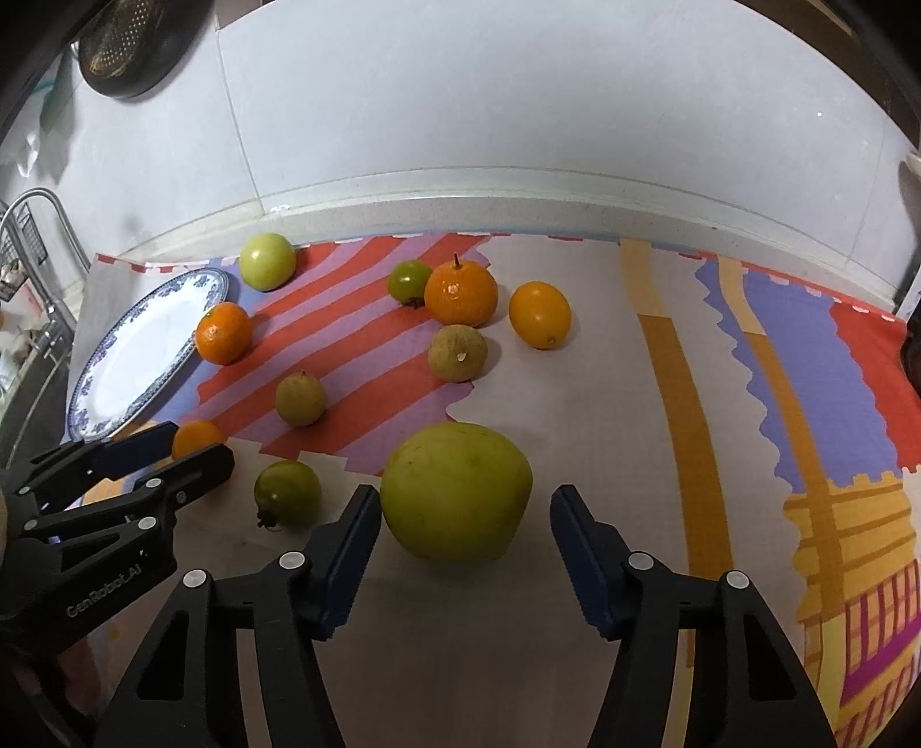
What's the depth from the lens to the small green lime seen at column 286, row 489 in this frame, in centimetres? Around 12.0 cm.
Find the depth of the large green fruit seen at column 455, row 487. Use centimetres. Around 9.4 cm.
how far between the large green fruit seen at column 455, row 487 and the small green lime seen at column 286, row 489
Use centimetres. Around 7.1 cm.
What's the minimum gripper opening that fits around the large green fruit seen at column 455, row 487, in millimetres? Around 44 mm.
